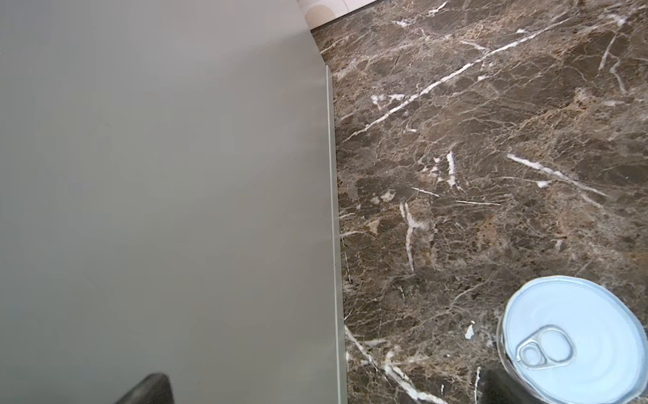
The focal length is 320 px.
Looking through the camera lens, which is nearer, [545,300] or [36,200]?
[36,200]

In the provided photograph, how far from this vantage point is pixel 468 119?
1.167 ft

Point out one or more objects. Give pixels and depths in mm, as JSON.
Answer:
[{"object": "pale-lidded can", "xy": [573, 348], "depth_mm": 195}]

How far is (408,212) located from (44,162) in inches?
11.66

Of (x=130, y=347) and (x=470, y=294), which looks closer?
(x=130, y=347)

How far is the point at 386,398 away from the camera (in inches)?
10.84

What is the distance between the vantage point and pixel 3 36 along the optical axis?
0.098 m

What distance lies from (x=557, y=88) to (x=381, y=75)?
0.199 meters

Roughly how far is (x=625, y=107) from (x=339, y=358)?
0.343m

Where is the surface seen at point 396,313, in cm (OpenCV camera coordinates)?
(6.9, 9.9, 30.1)

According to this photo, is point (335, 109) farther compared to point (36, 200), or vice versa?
point (335, 109)

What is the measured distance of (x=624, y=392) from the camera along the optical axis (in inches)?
7.08

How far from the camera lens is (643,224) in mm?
256

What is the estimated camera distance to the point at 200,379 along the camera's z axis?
142 mm

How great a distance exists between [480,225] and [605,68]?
0.648 ft

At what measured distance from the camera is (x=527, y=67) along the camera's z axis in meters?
0.354

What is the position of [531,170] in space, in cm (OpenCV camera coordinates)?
(20.0, -2.8, 30.7)

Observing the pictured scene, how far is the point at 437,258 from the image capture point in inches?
12.10
